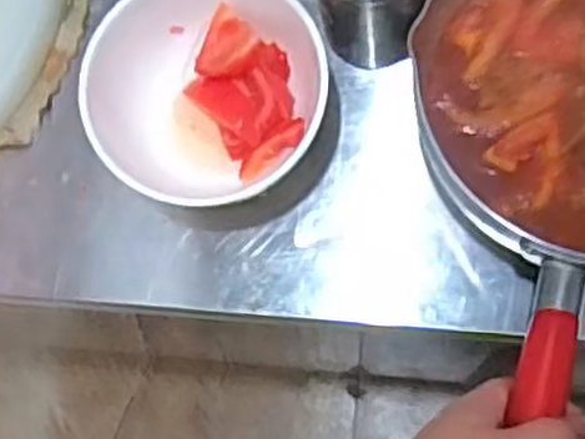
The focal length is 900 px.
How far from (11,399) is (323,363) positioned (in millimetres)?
490

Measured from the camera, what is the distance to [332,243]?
54.7cm

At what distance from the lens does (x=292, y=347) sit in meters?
1.362

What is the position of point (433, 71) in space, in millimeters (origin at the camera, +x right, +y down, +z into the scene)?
(80, -84, 522)

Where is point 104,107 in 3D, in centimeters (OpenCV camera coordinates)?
(-10.7, -6.3, 51.8)

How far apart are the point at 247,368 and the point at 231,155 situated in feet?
2.850

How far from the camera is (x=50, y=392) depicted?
1.376 meters

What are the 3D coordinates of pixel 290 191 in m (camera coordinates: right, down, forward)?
(-0.002, -0.017, 0.552)

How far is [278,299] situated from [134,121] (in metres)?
0.135

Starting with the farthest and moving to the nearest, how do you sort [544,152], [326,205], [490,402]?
[326,205], [544,152], [490,402]

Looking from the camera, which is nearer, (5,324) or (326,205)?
(326,205)

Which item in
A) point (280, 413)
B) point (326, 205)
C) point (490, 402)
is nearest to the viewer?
point (490, 402)

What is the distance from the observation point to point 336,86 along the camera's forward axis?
55.7 centimetres

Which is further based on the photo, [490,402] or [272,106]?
[272,106]

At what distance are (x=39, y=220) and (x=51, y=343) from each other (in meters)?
0.863

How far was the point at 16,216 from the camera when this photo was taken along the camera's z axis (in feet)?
1.877

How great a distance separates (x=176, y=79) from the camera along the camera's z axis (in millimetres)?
553

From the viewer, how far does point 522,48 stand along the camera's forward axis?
522 millimetres

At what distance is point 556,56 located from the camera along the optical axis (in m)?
0.522

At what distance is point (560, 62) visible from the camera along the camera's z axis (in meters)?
0.521

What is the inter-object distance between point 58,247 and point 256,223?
0.124 meters

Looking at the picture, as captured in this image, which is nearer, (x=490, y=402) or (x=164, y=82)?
(x=490, y=402)

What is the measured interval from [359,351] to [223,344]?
21.3cm
